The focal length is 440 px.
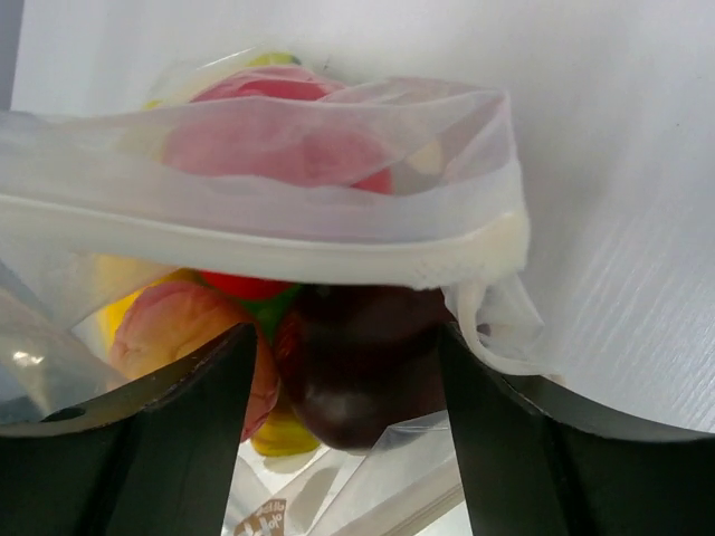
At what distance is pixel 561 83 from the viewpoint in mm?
173

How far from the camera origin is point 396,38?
0.208m

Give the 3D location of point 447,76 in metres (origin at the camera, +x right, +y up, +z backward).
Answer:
(0.041, 0.088, -0.197)

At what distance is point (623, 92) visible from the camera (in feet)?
0.533

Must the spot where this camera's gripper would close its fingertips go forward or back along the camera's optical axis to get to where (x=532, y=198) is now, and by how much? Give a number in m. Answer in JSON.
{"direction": "forward", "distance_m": 0.032}

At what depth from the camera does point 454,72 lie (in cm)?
19.5

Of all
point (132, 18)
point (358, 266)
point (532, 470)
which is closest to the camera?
point (532, 470)

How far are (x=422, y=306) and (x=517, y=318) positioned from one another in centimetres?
5.9

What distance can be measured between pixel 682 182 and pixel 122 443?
186 mm

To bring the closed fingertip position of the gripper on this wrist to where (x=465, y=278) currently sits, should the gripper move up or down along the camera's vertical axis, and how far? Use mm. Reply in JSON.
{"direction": "up", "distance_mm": 18}

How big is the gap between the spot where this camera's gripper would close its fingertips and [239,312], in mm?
40

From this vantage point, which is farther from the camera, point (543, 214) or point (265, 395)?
point (543, 214)

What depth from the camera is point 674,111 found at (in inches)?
6.10

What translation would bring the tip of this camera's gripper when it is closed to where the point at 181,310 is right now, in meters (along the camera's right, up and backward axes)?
(-0.058, 0.006, -0.005)

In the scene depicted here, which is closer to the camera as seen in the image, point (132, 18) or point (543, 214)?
point (543, 214)

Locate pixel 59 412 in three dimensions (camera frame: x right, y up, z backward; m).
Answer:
(-0.052, -0.025, -0.076)

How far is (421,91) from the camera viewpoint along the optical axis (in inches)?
7.74

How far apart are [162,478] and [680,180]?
18.4 centimetres

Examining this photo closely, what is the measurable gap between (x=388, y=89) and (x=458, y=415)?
0.487 ft

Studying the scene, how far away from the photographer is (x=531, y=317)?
0.601 ft

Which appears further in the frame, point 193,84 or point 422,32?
point 193,84

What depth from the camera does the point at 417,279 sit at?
11.9cm

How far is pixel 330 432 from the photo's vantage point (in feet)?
0.476

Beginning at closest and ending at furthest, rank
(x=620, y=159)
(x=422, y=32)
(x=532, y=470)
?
(x=532, y=470) → (x=620, y=159) → (x=422, y=32)

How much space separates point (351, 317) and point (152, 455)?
0.080m

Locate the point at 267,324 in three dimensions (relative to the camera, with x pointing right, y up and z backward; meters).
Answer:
(-0.033, -0.019, -0.161)
